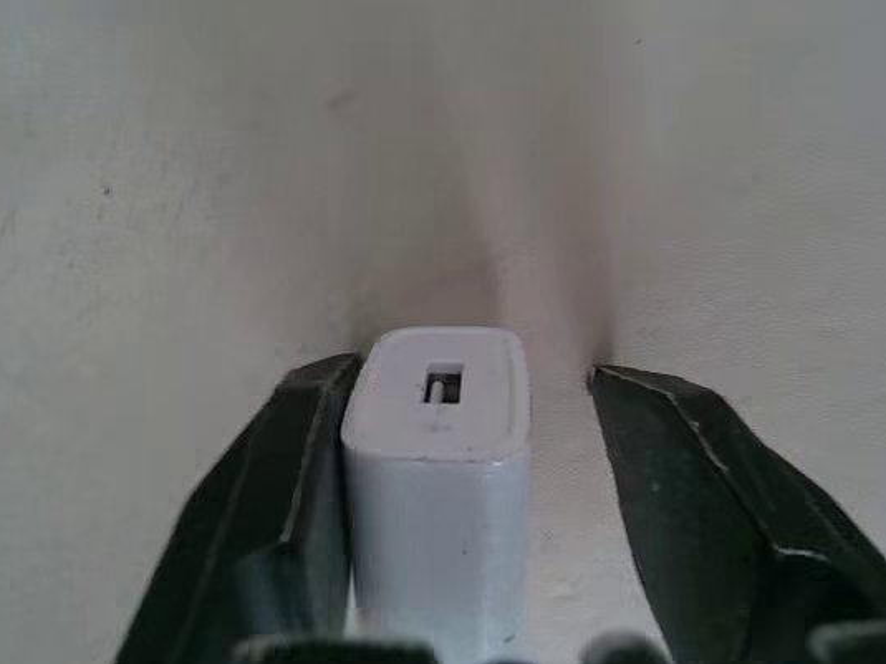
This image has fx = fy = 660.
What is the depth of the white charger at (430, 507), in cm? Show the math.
Physical span ~ 2.2 cm
Edges: (350, 507), (529, 507)
Span in pixels = 529 - 350 = 179 px
Distance from the camera = focal length * physical span / span in pixels = 660 * 2.2 / 179 = 8.1 cm
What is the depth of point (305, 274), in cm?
10.5
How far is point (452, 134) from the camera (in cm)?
9.8
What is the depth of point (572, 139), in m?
0.097
